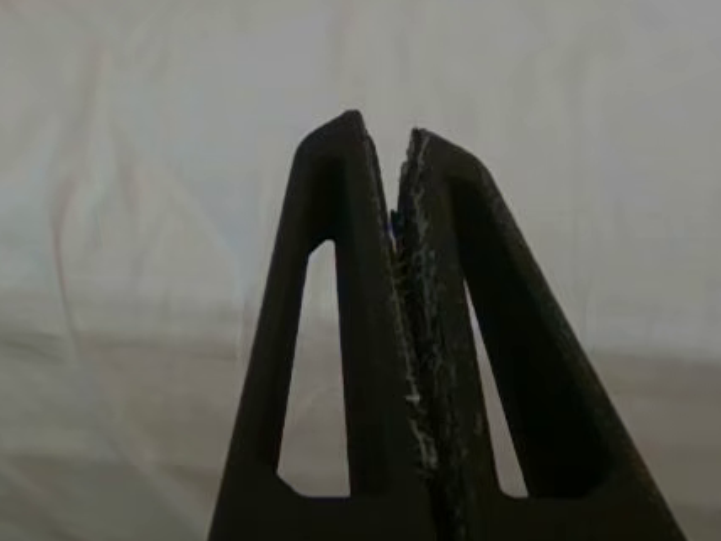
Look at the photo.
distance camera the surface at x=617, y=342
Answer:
13.8 inches
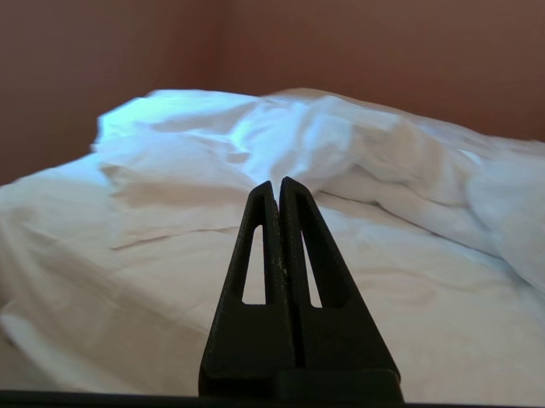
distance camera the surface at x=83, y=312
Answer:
23.6 inches
